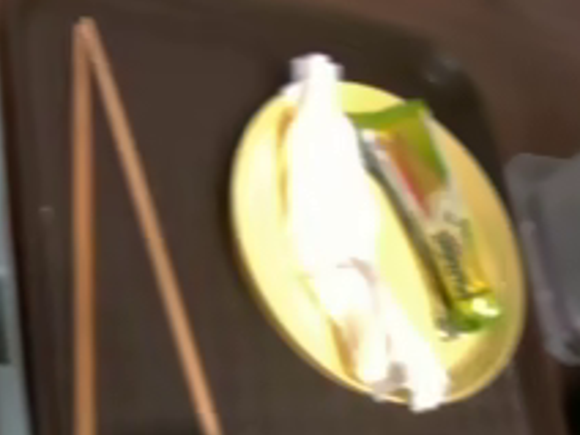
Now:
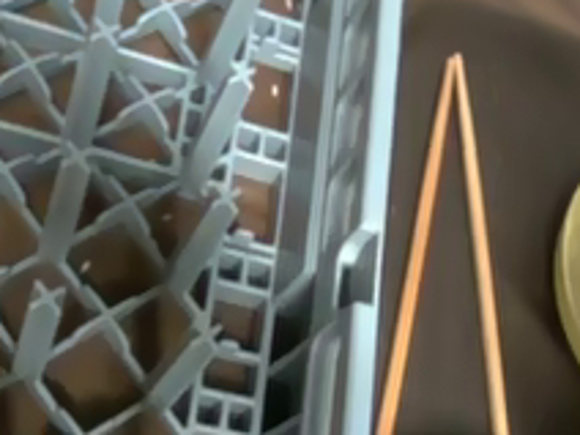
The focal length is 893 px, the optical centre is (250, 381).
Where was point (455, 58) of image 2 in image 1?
[83, 24]
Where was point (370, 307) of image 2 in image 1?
[8, 367]
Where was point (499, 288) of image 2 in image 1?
[179, 272]
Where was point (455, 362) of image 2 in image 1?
[148, 364]
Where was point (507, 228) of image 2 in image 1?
[176, 204]
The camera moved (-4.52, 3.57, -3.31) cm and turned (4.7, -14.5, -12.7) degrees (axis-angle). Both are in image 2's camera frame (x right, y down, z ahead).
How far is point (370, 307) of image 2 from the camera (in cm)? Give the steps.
Match in image 1: (8, 367)
Lens distortion: small
Without the rotation = (8, 367) rotated by (-4.7, 14.5, 12.7) degrees = (239, 413)
Disparity in x = 239 - 370 = -131 px
Pixels from centre = 239 - 250 = -11 px
Depth = (focal length * move right - pixels from centre * move ahead) / disparity = (893 * (-4.52) - (-11) * (-3.31)) / (-131) = (-4036.36 - 36.41) / (-131) = -4072.77 / (-131) = 31.1 cm
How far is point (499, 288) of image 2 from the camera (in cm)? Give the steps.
Match in image 1: (179, 272)
Lens distortion: small
Without the rotation = (179, 272) rotated by (-4.7, 14.5, 12.7) degrees = (423, 357)
Disparity in x = 423 - 499 = -76 px
Pixels from centre = 423 - 250 = 173 px
Depth = (focal length * move right - pixels from centre * move ahead) / disparity = (893 * (-4.52) - 173 * (-3.31)) / (-76) = (-4036.36 - (-572.63)) / (-76) = -3463.73 / (-76) = 45.6 cm
